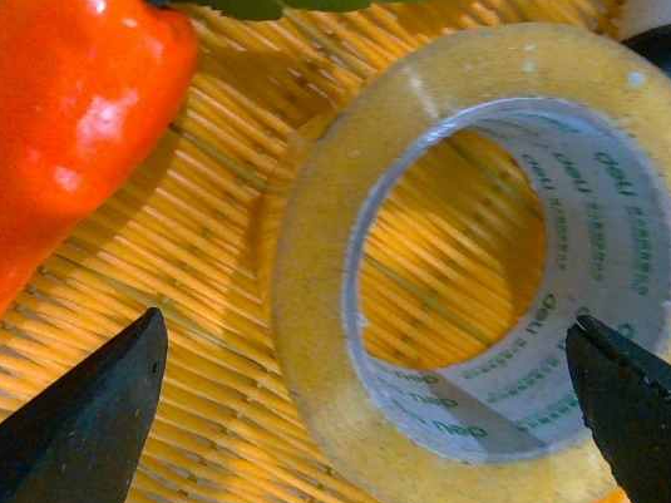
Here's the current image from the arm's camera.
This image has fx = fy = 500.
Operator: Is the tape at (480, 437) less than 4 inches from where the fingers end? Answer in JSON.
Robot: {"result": true}
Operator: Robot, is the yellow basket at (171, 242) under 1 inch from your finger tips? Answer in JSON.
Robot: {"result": false}
